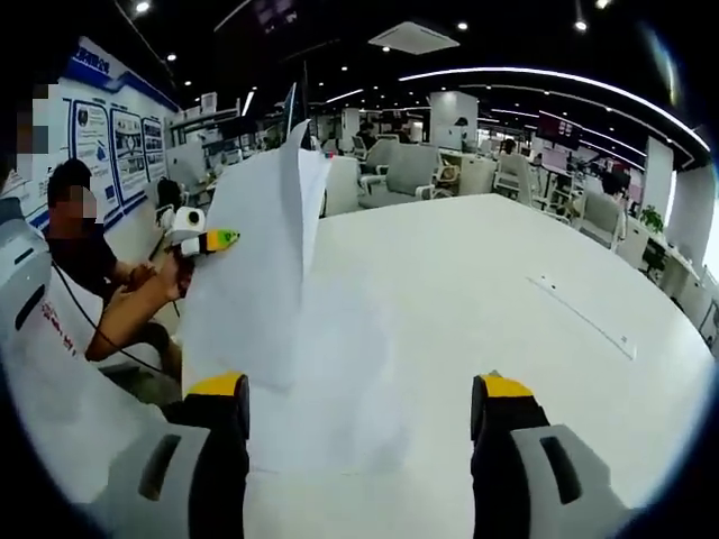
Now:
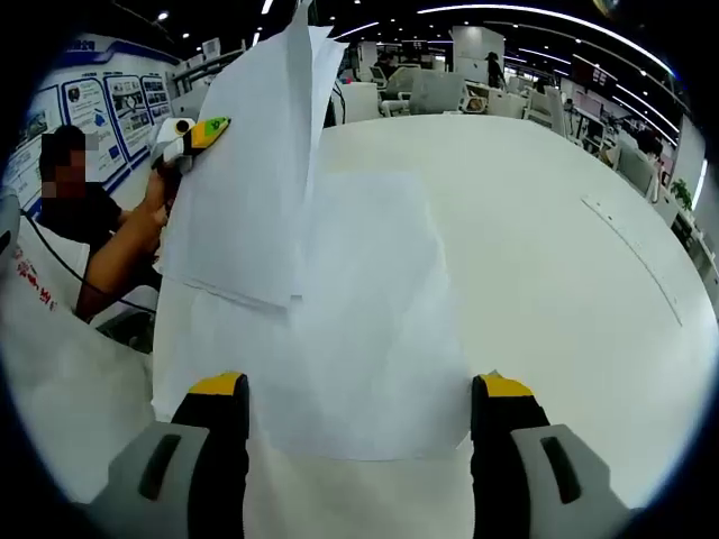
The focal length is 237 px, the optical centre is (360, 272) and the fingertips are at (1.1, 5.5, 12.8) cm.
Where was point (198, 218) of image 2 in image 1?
[212, 309]
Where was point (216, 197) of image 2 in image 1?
[227, 294]
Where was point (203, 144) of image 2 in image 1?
[216, 248]
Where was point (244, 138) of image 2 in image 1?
[249, 250]
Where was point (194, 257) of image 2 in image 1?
[212, 341]
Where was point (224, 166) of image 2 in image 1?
[233, 270]
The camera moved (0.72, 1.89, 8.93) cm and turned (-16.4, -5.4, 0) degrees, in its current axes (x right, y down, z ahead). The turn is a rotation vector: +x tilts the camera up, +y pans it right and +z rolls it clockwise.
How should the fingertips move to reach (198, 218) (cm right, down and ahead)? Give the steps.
Same point in image 1: (212, 309)
Lens distortion: too large to triangulate
Estimated depth ≈ 19.7 cm
Right of the camera ≈ -16.6 cm
Down from the camera ≈ -5.6 cm
Offset = (right, down, depth) - fingertips = (-16.6, -5.6, 19.7) - (1.1, 5.5, 12.8) = (-17.7, -11.1, 6.9) cm
If I closed now, would that point be between the fingertips? no
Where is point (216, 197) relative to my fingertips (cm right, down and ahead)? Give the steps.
Same point in image 1: (227, 294)
Lens distortion: too large to triangulate
Estimated depth ≈ 18.9 cm
Right of the camera ≈ -13.9 cm
Down from the camera ≈ -7.3 cm
Offset = (right, down, depth) - fingertips = (-13.9, -7.3, 18.9) - (1.1, 5.5, 12.8) = (-15.0, -12.8, 6.1) cm
If I closed now, would that point be between the fingertips? no
